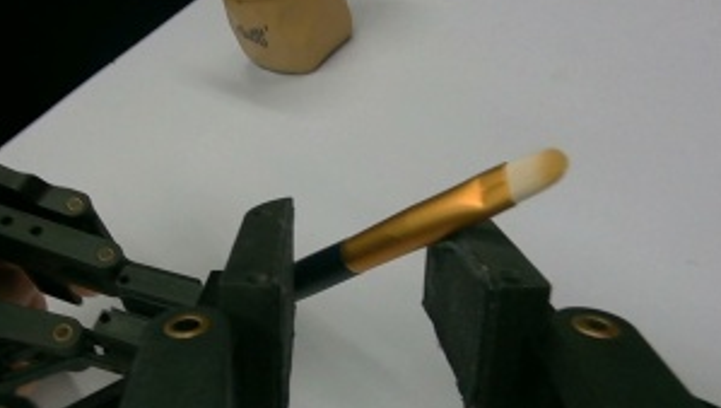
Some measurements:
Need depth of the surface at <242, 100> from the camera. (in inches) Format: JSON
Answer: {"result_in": 13.8}
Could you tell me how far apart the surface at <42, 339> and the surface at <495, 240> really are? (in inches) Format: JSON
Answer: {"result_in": 4.8}
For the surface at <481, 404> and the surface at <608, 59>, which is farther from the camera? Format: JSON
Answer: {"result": "surface at <608, 59>"}
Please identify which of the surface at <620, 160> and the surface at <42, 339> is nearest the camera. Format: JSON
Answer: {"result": "surface at <42, 339>"}
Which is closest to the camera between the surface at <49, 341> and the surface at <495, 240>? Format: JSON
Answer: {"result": "surface at <495, 240>"}
